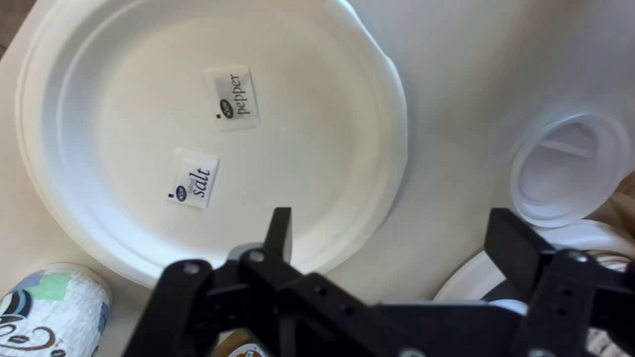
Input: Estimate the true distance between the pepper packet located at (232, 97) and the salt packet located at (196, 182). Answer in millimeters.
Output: around 63 millimeters
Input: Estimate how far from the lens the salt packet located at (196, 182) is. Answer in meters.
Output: around 0.244 meters
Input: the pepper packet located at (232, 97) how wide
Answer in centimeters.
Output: around 2.6 centimeters
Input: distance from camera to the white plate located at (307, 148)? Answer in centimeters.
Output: around 24.6 centimeters
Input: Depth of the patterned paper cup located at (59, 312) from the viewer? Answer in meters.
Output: around 0.218 meters
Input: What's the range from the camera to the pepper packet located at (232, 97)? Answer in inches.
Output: around 8.8 inches
